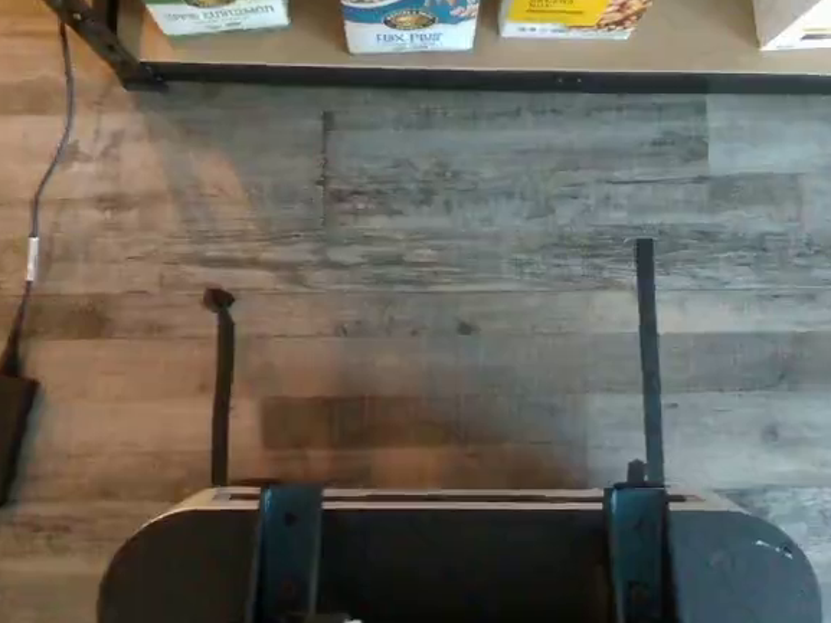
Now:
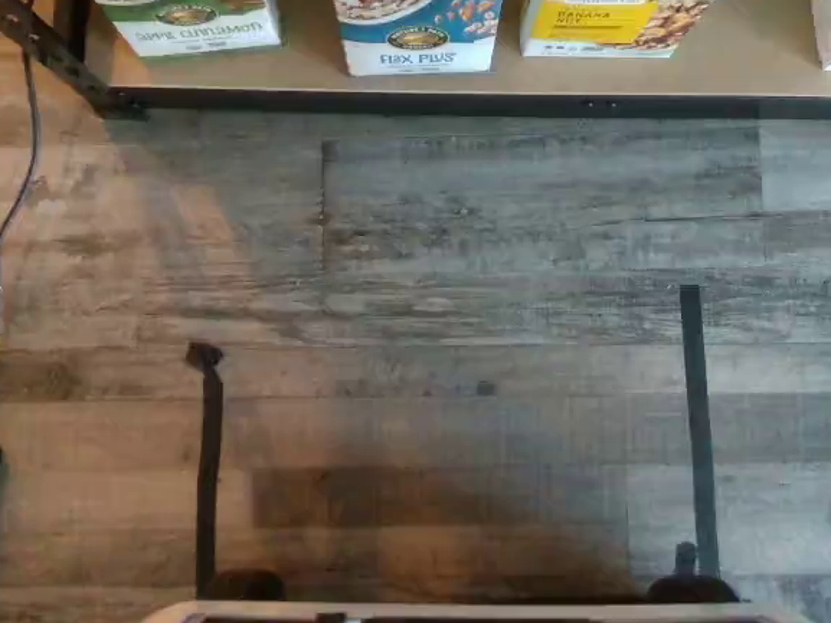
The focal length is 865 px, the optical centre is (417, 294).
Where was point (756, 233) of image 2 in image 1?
[703, 194]
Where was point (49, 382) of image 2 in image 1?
[82, 321]
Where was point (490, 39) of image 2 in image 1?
[472, 21]
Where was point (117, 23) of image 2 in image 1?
[149, 6]
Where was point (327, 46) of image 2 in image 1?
[331, 27]
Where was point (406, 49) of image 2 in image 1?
[399, 29]
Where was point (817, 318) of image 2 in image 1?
[754, 267]
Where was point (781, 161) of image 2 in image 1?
[725, 131]
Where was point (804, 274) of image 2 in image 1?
[743, 229]
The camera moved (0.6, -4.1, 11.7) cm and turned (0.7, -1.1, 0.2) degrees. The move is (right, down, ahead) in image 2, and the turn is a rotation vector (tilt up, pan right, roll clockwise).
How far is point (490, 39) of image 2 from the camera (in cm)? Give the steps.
Match in image 1: (472, 21)
Lens distortion: small
With the camera's turn undone = (472, 21) rotated by (-0.7, 1.1, -0.2) degrees = (488, 32)
Shift in y = 32 − 39 = -7 px, too small to triangulate
Estimated depth ≈ 69.6 cm
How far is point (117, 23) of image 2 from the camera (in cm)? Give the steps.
Match in image 1: (149, 6)
Lens distortion: small
With the camera's turn undone = (149, 6) rotated by (-0.7, 1.1, -0.2) degrees = (167, 20)
Shift in x = 167 − 117 = 50 px
Pixels from centre = 167 − 417 = -250 px
Depth = (focal length × move right − pixels from centre × move ahead) / shift = (865 × 0.6 − (-250) × 11.7) / 50 = (519 − (-2925)) / 50 = 3444 / 50 = 68.9 cm
